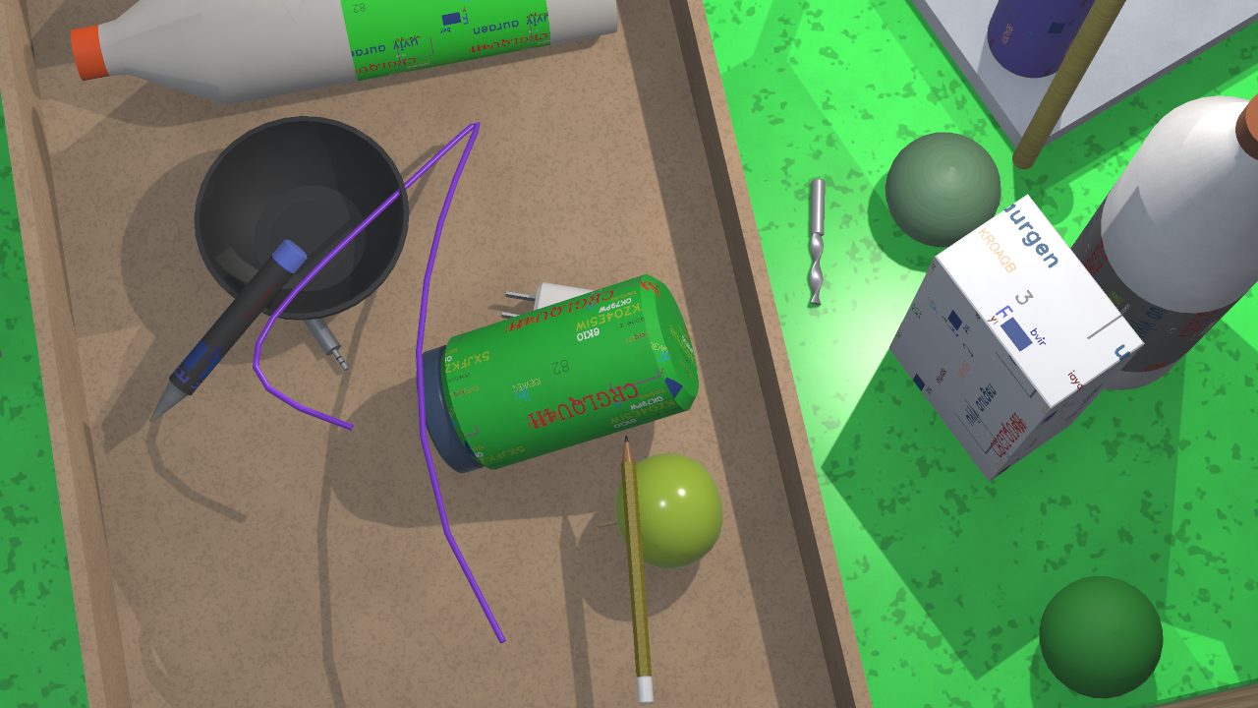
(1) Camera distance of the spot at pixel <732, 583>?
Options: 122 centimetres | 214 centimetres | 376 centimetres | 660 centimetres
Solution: 122 centimetres
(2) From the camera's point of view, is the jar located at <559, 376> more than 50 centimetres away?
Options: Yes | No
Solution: Yes
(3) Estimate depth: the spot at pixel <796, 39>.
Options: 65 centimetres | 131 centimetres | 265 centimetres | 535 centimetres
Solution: 131 centimetres
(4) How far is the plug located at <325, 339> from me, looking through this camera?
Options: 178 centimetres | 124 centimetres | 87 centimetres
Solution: 124 centimetres
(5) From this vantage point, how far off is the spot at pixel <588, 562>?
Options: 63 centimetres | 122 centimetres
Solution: 122 centimetres
